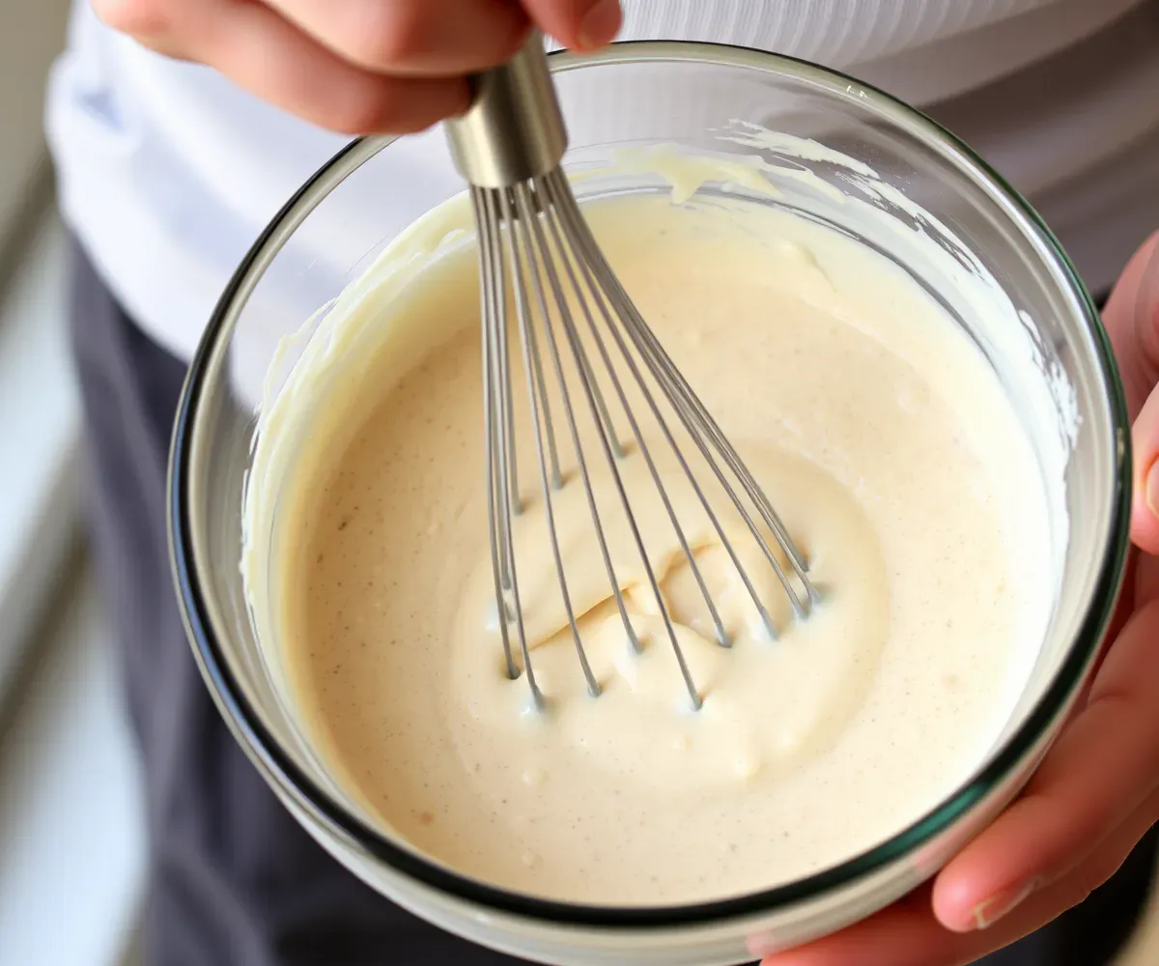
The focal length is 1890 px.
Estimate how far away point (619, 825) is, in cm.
43.6
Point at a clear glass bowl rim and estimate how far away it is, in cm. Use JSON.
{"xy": [695, 910], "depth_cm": 37.6}
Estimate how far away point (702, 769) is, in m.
0.442
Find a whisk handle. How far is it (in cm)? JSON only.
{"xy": [510, 122], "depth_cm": 37.8}
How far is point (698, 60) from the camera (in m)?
0.479
